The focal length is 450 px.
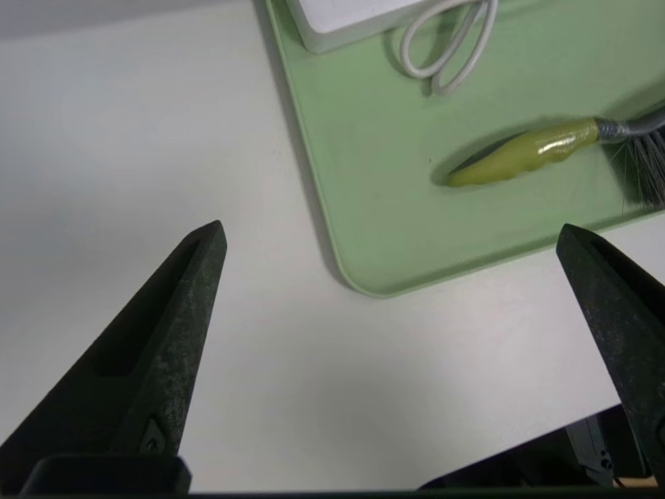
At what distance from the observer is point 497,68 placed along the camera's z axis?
0.331 meters

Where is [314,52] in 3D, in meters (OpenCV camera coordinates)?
(-0.012, -0.137, 0.311)

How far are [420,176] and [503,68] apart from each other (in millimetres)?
108

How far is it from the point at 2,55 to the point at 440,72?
0.941ft

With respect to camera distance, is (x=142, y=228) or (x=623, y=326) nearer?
(x=623, y=326)

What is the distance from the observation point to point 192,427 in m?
0.302

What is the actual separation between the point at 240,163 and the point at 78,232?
0.112m

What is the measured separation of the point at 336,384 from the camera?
31.5 cm

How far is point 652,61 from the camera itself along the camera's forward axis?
13.77 inches

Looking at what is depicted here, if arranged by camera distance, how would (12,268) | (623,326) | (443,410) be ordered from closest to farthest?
(623,326), (12,268), (443,410)

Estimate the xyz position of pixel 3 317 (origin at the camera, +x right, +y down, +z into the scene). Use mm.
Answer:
(-205, 42, 289)

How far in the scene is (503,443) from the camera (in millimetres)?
331

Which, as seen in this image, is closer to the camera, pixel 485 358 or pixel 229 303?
pixel 229 303

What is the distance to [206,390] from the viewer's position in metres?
0.304

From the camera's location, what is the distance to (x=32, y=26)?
294 mm

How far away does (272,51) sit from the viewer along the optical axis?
313mm

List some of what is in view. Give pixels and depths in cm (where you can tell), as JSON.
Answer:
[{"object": "green tray", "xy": [361, 229], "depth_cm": 31.6}, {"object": "white power strip", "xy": [346, 13]}, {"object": "green-handled brush", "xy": [564, 141], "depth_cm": 30.7}]

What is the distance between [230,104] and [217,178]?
5.1 centimetres
